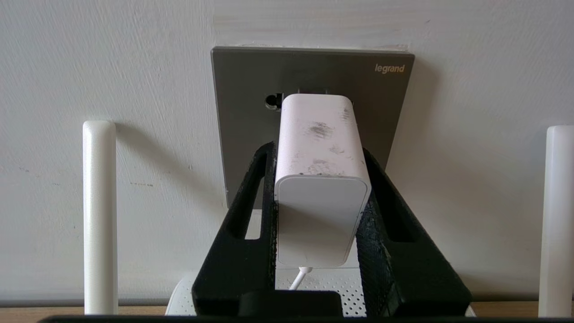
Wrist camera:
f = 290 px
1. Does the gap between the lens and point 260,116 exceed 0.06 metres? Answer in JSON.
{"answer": true}
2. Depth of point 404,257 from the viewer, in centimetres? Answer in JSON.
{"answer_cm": 7.4}
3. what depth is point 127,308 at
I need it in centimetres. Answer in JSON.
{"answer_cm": 22.1}
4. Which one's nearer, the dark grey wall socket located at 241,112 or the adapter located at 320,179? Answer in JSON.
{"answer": "adapter"}
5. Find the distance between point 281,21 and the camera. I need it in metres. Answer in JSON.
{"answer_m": 0.124}
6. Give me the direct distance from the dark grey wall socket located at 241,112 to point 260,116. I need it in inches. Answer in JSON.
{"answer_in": 0.3}
